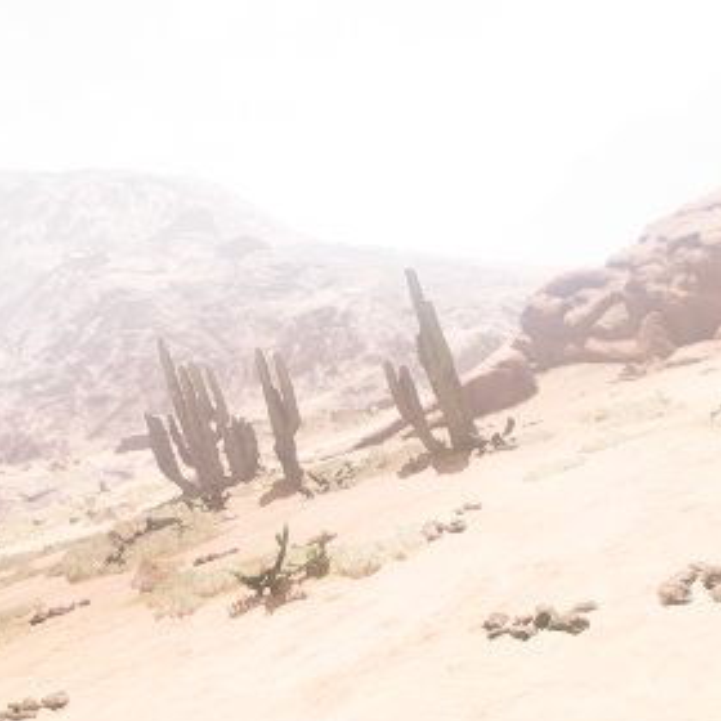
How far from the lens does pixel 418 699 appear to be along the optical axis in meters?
4.43

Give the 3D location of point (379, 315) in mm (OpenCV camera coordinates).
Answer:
(1279, -3112, 61955)

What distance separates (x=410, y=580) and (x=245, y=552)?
5.11 meters

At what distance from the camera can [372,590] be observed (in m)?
7.29

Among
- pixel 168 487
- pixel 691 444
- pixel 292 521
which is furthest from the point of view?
pixel 168 487

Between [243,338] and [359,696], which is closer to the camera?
[359,696]

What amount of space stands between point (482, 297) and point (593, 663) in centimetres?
6503

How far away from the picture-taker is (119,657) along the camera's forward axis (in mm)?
7405

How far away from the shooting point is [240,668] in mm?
5985

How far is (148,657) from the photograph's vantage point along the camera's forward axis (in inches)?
282

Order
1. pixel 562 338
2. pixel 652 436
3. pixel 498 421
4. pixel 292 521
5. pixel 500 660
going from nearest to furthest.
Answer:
1. pixel 500 660
2. pixel 652 436
3. pixel 292 521
4. pixel 498 421
5. pixel 562 338

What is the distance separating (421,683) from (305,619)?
244 centimetres

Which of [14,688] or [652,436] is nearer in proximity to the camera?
[14,688]

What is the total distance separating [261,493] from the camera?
2033 centimetres

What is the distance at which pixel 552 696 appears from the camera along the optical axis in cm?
400

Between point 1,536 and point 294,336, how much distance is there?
3138 centimetres

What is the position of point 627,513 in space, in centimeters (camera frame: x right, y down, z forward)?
(236, 140, 744)

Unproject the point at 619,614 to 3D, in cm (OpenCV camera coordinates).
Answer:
(153, 153, 493)

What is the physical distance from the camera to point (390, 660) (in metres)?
5.24

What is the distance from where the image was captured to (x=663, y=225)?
30.7 metres

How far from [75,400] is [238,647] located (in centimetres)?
5737

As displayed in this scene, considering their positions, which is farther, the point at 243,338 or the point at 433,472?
the point at 243,338

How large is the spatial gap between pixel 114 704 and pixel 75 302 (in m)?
69.5
